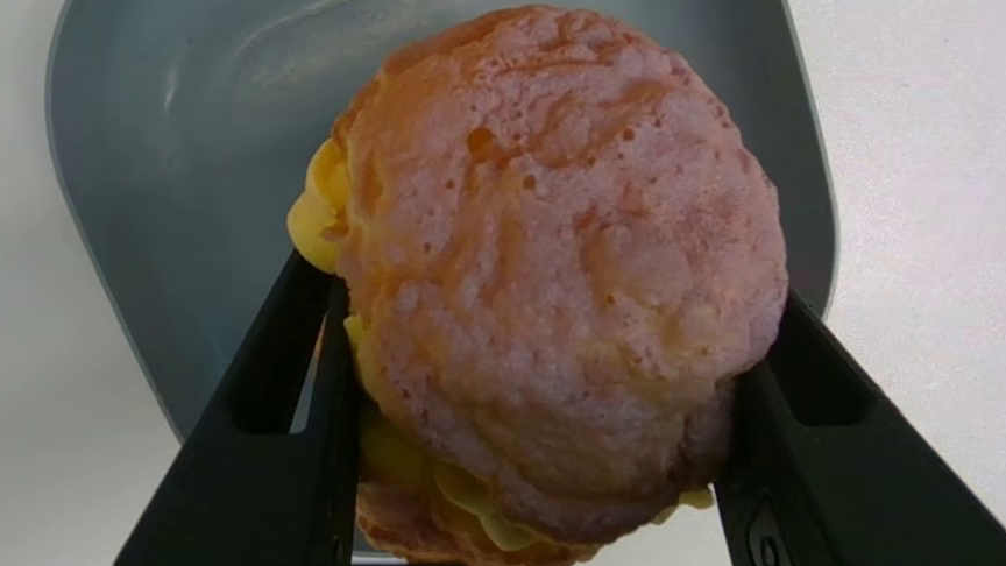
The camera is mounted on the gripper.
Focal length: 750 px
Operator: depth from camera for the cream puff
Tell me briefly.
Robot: Depth: 3.6 inches.
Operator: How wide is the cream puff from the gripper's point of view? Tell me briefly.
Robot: Best guess: 2.3 inches.
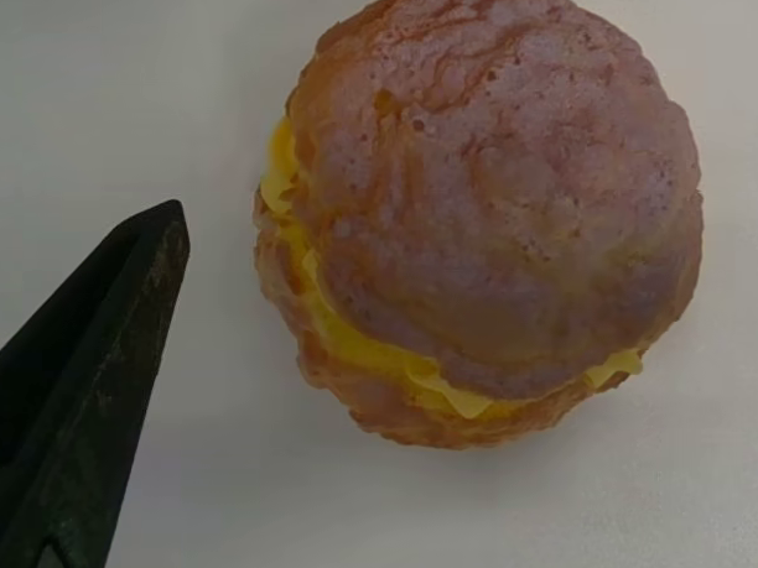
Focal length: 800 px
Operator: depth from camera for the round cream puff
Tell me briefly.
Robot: Depth: 4.1 inches.
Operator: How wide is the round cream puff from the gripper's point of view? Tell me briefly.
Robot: Best guess: 2.8 inches.
